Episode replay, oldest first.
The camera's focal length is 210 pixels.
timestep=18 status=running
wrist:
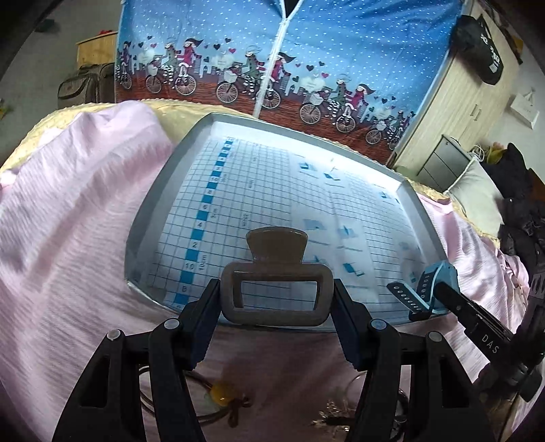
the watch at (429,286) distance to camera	15 cm
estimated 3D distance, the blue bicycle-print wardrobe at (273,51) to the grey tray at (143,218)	81 cm
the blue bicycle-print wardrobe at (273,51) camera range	58 cm
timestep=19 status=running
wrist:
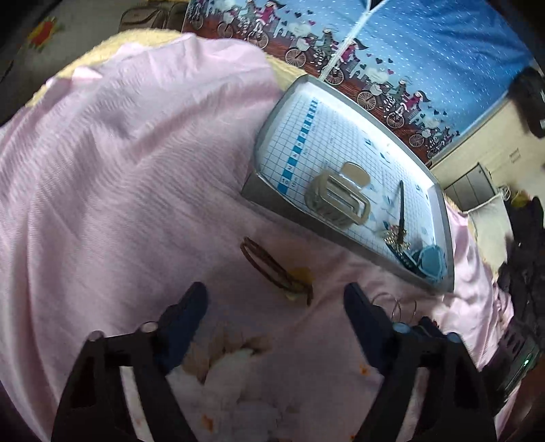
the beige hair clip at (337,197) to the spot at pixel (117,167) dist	19 cm
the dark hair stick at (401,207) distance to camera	27 cm
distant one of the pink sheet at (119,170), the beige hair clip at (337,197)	the beige hair clip
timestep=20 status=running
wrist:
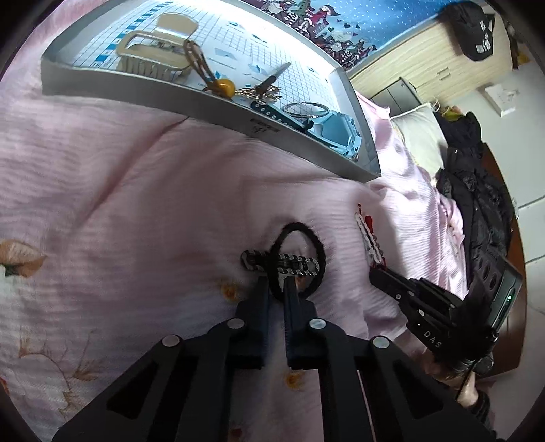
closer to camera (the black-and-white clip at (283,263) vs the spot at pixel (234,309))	the spot at pixel (234,309)
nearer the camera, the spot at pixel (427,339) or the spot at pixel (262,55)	the spot at pixel (427,339)
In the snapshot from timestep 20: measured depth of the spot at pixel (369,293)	18 cm
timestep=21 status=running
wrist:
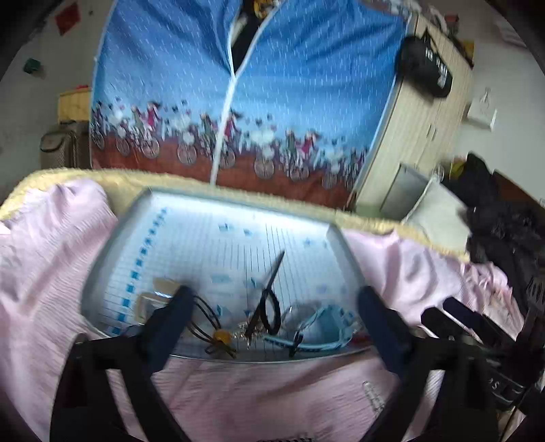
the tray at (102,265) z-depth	18 cm
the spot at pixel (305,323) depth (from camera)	21 cm
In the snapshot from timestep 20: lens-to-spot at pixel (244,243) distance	12 cm
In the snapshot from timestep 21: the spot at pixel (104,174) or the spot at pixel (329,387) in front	the spot at pixel (329,387)
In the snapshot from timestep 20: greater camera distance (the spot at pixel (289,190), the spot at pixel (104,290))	the spot at pixel (289,190)
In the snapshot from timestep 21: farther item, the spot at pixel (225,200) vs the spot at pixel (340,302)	the spot at pixel (225,200)
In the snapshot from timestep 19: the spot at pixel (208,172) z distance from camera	16 cm
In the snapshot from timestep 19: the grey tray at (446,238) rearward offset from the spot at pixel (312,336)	13 cm
